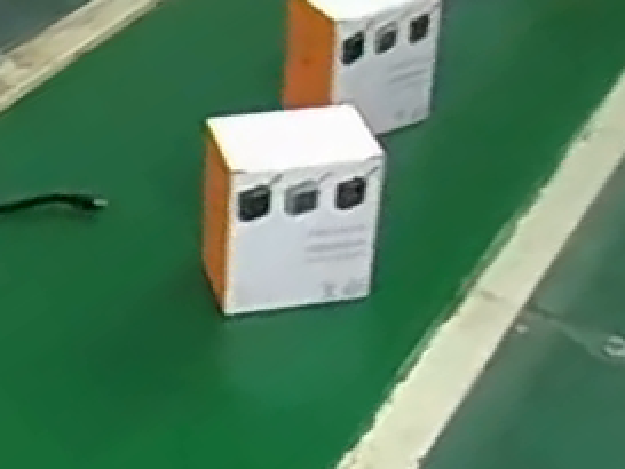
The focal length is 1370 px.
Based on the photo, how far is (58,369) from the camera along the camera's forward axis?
102.5 centimetres

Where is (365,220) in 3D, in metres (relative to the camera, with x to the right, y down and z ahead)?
(0.033, -0.009, 0.850)

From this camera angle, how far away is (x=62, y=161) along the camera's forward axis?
93.6 centimetres

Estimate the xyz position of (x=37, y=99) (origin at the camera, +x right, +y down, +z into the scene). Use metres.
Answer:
(-0.185, -0.091, 0.915)

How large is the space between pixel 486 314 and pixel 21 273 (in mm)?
344

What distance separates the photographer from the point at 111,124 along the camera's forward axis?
0.917 meters

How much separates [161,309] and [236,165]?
0.605ft

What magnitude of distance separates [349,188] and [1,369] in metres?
0.349

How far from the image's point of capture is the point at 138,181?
93.2 centimetres

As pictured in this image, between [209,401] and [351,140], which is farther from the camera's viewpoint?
[209,401]

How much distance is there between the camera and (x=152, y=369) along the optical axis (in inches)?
39.56

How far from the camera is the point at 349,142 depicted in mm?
844

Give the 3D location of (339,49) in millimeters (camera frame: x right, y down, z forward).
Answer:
(20, -135, 993)

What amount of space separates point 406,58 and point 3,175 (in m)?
0.309

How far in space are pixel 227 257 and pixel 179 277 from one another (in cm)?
10.2

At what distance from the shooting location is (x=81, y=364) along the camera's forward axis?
40.11 inches

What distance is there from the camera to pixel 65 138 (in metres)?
0.926

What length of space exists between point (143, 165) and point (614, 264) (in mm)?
331

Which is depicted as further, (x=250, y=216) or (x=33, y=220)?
(x=33, y=220)

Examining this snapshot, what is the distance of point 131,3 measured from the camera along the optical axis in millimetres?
1209

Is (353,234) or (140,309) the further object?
(140,309)
